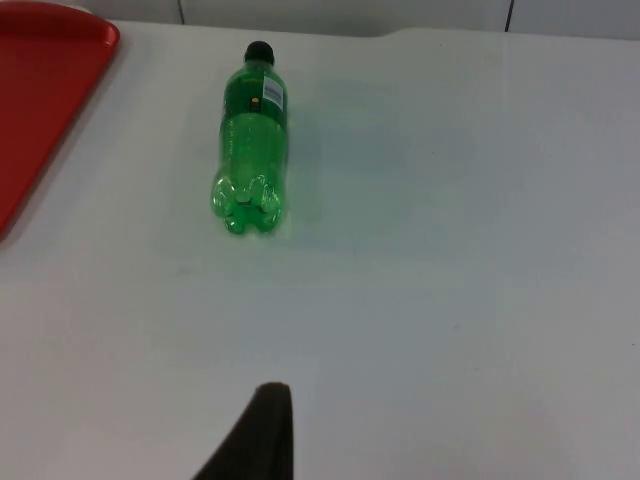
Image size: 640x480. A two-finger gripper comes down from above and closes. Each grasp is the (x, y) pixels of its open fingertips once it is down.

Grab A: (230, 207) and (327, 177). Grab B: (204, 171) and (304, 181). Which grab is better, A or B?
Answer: B

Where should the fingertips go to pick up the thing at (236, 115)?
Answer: [[211, 145], [297, 144]]

